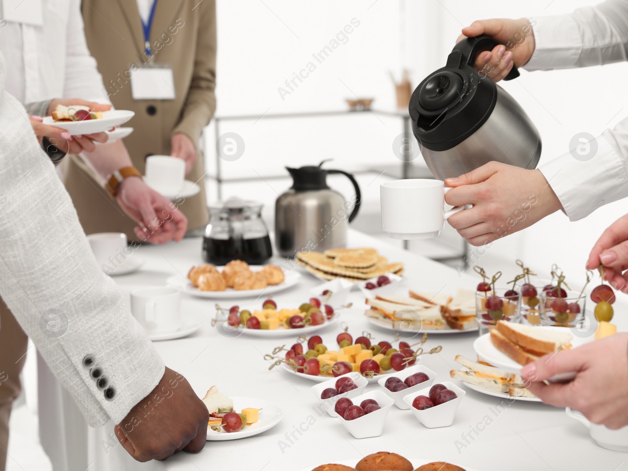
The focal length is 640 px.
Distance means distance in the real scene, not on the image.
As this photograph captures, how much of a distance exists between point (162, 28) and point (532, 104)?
2.31m

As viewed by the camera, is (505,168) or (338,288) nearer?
(505,168)

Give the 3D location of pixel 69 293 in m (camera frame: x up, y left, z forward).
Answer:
(-0.07, 0.30, 0.78)

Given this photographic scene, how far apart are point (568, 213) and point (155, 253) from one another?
1542 mm

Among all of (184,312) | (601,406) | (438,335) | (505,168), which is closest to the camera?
(601,406)

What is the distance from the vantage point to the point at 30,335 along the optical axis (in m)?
0.79

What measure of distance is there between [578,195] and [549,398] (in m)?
0.52

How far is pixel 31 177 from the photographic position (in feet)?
2.57

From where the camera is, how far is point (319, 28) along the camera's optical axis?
5.22 metres

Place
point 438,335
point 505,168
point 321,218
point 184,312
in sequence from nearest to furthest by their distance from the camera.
point 505,168 < point 438,335 < point 184,312 < point 321,218

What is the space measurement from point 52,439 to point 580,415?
123 centimetres

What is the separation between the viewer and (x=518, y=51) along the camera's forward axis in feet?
4.35

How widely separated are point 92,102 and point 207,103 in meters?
0.99

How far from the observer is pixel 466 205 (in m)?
1.07

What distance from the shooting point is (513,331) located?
3.35 ft

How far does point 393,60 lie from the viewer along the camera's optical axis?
556cm

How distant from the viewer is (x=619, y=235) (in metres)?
0.90

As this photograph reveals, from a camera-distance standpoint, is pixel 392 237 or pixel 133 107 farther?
pixel 133 107

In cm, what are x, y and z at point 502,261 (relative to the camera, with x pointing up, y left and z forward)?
(-16, -118, 399)

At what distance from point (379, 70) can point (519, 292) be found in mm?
4608

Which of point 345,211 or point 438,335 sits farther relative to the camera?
point 345,211

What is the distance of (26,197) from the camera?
77 centimetres

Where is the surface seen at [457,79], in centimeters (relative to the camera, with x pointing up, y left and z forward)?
(25, -23, 101)
